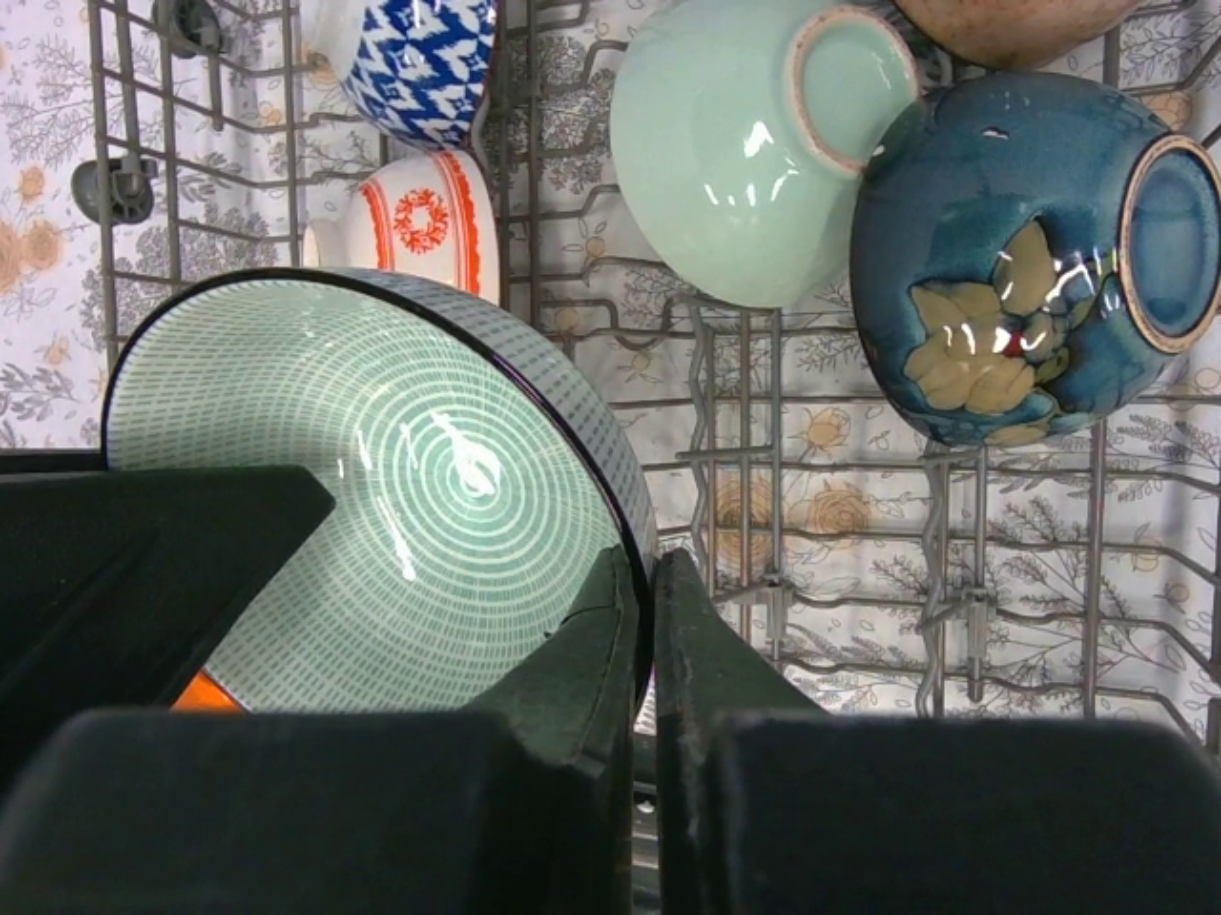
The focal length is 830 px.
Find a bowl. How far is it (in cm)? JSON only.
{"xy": [1040, 227], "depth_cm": 22.0}
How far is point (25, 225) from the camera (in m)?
0.511
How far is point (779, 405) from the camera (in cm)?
35.6
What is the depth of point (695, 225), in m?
0.284
